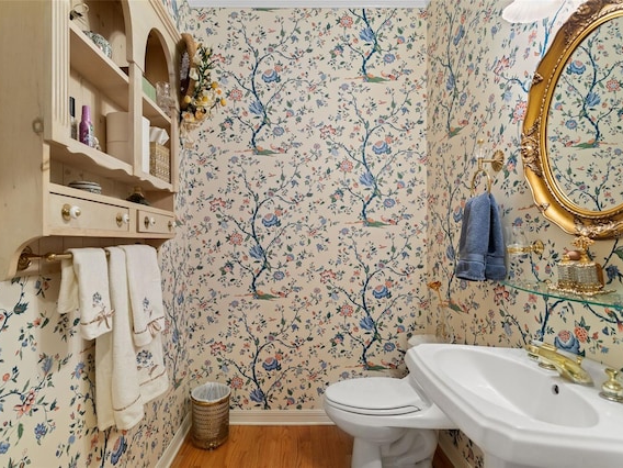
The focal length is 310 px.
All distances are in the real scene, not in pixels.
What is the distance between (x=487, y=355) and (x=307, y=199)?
1261 millimetres

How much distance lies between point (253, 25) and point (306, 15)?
0.34 m

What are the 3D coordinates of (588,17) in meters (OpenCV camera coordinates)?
(0.84, -0.66, 0.97)

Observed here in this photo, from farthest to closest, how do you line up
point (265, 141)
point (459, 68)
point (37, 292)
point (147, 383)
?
point (265, 141), point (459, 68), point (147, 383), point (37, 292)

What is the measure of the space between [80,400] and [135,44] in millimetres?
1154

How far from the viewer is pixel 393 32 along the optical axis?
6.60 feet

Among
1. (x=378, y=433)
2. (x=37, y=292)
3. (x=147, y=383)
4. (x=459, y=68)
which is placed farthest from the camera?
(x=459, y=68)

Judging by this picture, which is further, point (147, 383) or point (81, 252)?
point (147, 383)

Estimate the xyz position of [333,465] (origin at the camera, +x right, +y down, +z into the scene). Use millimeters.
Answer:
(114, 1205, 1625)

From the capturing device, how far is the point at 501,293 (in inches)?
53.0

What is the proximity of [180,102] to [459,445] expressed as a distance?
7.50 ft

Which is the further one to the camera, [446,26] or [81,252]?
[446,26]

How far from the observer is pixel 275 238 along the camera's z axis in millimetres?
1966

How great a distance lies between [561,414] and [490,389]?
8.7 inches

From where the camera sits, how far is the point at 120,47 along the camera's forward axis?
115 centimetres

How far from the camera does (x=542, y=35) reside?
3.73 ft

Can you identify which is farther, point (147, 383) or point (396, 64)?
point (396, 64)

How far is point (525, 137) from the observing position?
3.83ft

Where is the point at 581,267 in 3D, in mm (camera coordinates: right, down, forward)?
(766, 95, 908)

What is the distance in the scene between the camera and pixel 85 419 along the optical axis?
0.96 m

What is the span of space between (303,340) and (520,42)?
5.97ft

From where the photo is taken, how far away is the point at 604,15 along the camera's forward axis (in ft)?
3.04

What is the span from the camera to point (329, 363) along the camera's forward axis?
1.98 meters
